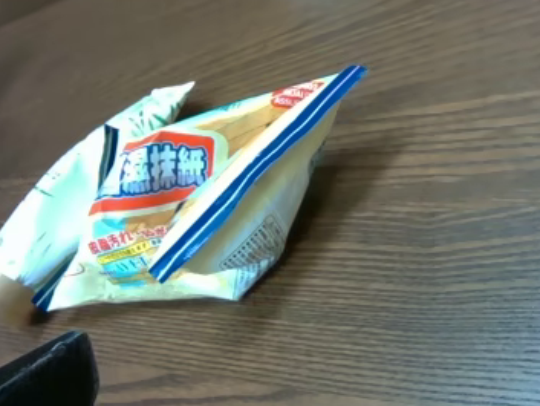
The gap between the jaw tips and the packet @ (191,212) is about 143 mm.
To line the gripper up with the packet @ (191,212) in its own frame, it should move 63 mm to the left and 35 mm down.
